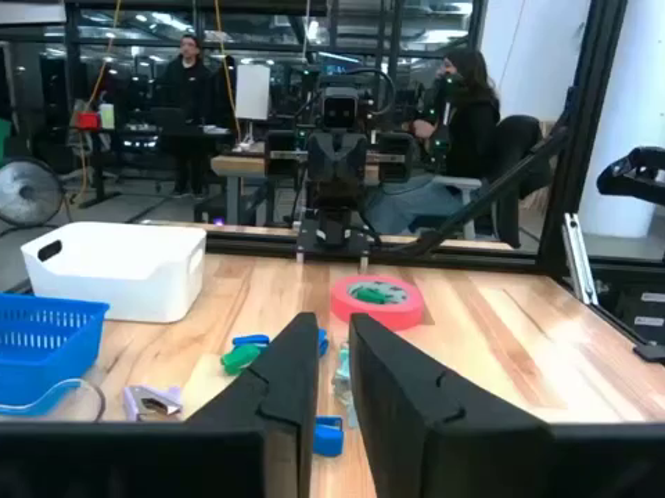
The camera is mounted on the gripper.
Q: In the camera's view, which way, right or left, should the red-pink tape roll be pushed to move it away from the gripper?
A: right
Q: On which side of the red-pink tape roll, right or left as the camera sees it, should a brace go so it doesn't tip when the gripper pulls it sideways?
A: left
